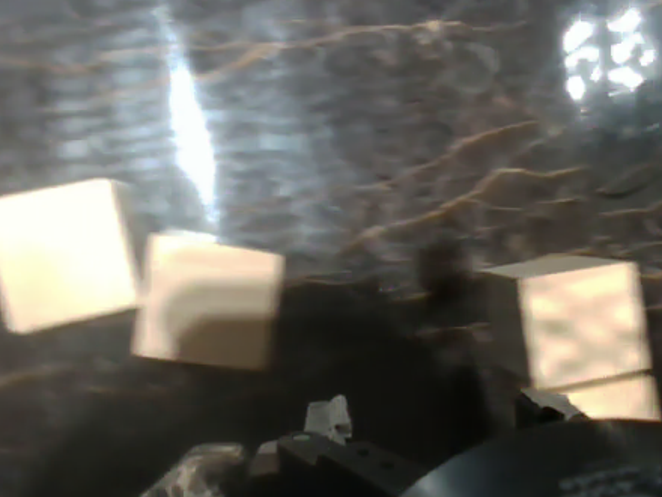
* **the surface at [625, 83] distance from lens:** 347 millimeters
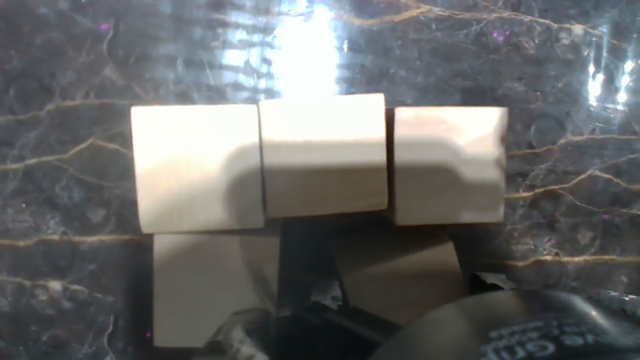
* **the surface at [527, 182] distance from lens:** 243 millimeters
